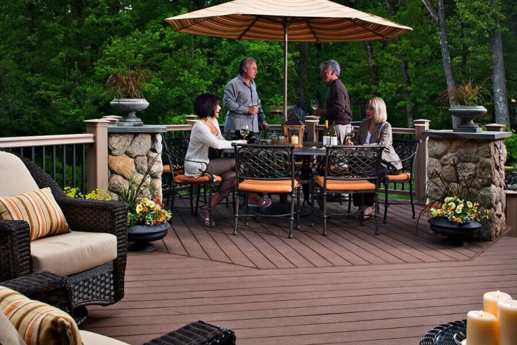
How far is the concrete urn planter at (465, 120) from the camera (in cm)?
588.3
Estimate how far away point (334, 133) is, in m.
6.46
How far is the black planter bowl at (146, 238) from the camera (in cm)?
516.8
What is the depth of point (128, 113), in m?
5.70
